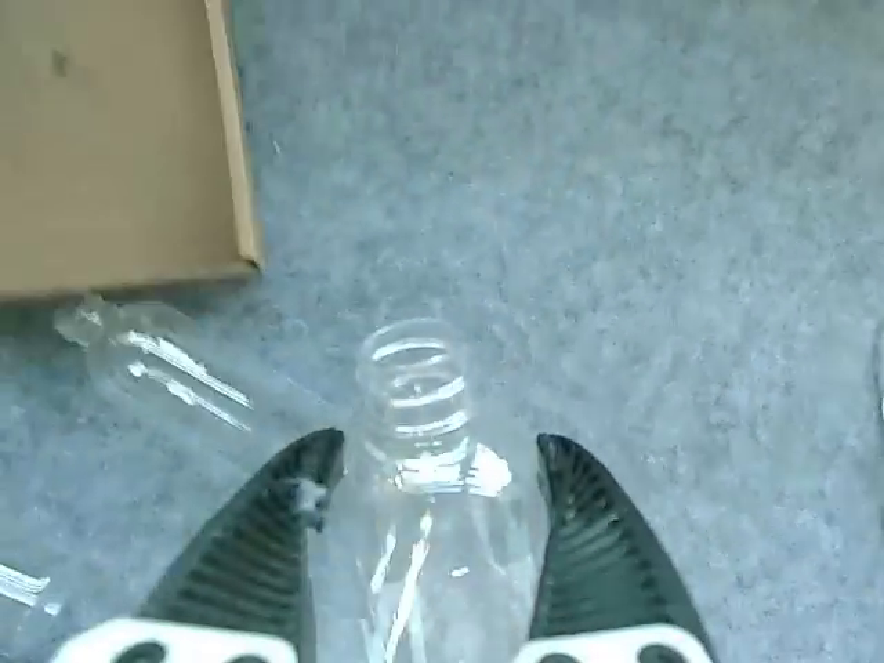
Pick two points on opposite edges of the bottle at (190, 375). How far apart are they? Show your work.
Physical size ≈ 4.0 cm
Endpoints: (160, 427), (210, 343)
Apparent size = √((210 - 160)² + (427 - 343)²) = 98 px
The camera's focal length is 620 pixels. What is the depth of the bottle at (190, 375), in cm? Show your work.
Distance = focal length · physical size / apparent size = 620 · 4.0 / 98 = 25.3 cm
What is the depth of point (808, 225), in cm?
30.9
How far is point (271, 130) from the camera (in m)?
0.267
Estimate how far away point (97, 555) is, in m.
0.253
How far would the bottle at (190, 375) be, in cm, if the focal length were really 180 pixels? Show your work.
Distance = focal length · physical size / apparent size = 180 · 4.0 / 98 = 7.3 cm
